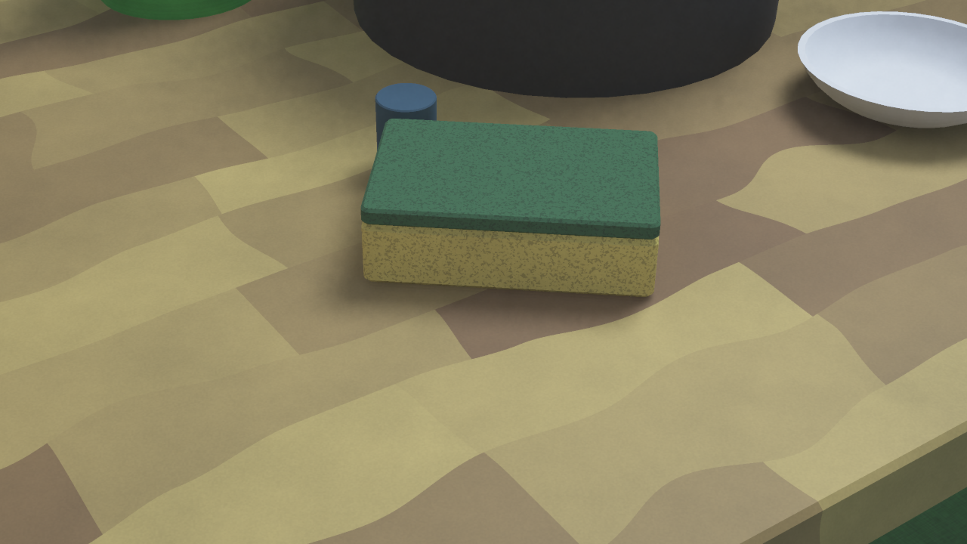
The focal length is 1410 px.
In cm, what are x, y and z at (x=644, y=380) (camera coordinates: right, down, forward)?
(4.9, 3.3, 42.3)

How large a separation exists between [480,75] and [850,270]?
180 mm

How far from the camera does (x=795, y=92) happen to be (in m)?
0.578

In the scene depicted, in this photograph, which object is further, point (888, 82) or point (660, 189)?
point (888, 82)

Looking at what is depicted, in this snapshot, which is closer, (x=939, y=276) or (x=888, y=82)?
(x=939, y=276)

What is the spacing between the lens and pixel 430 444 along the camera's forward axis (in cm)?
39.8

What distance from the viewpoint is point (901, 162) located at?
0.532 metres

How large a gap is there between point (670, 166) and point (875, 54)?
0.127 meters

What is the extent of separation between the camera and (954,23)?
590 mm

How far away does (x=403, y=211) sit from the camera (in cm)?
44.6

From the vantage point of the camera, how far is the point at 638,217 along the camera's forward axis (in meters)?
0.444

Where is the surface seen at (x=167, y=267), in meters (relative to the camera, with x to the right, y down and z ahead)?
(-0.106, -0.002, 0.470)

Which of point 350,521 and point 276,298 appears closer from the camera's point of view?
point 350,521

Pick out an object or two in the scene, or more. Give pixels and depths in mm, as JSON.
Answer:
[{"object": "bowl", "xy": [891, 66], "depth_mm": 590}]

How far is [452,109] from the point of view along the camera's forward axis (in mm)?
563

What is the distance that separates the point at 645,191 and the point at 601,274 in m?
0.031

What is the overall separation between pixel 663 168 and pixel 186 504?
233 millimetres

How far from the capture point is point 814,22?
2.083ft
